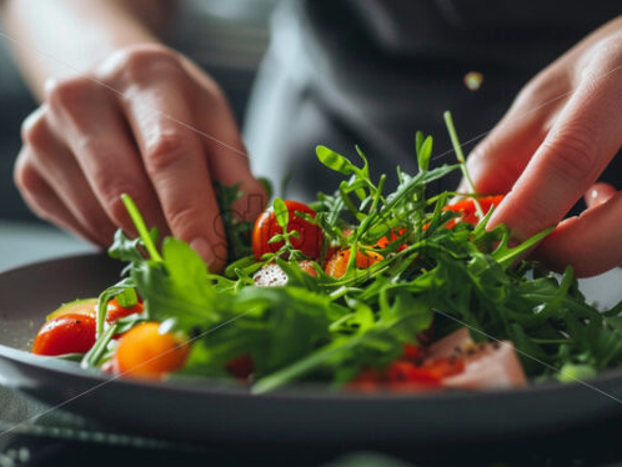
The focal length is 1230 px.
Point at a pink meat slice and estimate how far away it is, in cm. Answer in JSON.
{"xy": [480, 362], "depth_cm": 44.5}
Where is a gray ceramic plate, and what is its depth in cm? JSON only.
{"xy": [312, 410], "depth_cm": 38.9}
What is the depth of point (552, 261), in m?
0.559
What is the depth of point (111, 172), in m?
0.661
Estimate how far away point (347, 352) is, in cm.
43.0
